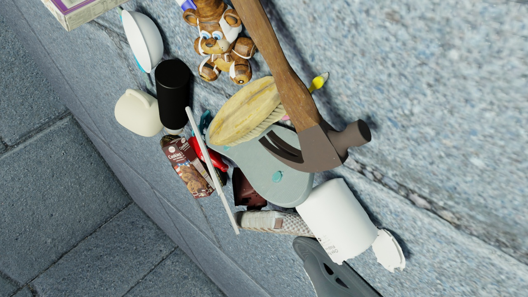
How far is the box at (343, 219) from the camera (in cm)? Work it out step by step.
Opposite edges: (316, 185), (393, 272)
Physical size parallel to the image plane ≈ 15.9 cm
Size in the image = √((393 - 316)² + (272 - 185)²) = 116 px
Focal length ≈ 380 px
Depth = focal length × physical size / size in the image = 380 × 15.9 / 116 = 52.1 cm
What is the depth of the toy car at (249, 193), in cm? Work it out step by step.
Opposite edges: (234, 167), (265, 206)
Physical size parallel to the image plane ≈ 8.9 cm
Size in the image = √((265 - 234)² + (206 - 167)²) = 50 px
Depth = focal length × physical size / size in the image = 380 × 8.9 / 50 = 67.6 cm
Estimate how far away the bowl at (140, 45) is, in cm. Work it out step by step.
Opposite edges: (124, 9), (149, 73)
Physical size parallel to the image plane ≈ 12.0 cm
Size in the image = √((149 - 124)² + (73 - 9)²) = 69 px
Depth = focal length × physical size / size in the image = 380 × 12.0 / 69 = 66.1 cm
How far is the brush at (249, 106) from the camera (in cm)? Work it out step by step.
Opposite edges: (209, 141), (275, 85)
Physical size parallel to the image plane ≈ 12.0 cm
Size in the image = √((275 - 209)² + (141 - 85)²) = 87 px
Depth = focal length × physical size / size in the image = 380 × 12.0 / 87 = 52.4 cm
